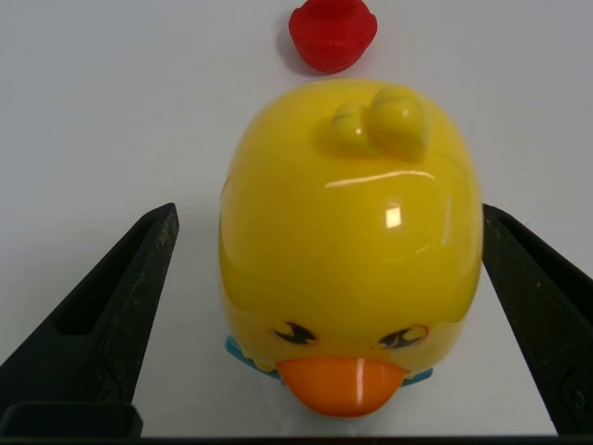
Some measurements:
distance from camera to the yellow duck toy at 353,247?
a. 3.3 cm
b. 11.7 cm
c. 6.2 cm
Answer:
c. 6.2 cm
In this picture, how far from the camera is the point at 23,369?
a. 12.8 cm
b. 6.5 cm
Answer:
b. 6.5 cm
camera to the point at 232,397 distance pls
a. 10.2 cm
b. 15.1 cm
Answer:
b. 15.1 cm
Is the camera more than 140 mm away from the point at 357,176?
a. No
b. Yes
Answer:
a. No
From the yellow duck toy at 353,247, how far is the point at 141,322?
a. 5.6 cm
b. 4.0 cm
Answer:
a. 5.6 cm
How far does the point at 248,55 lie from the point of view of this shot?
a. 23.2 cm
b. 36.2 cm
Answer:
a. 23.2 cm
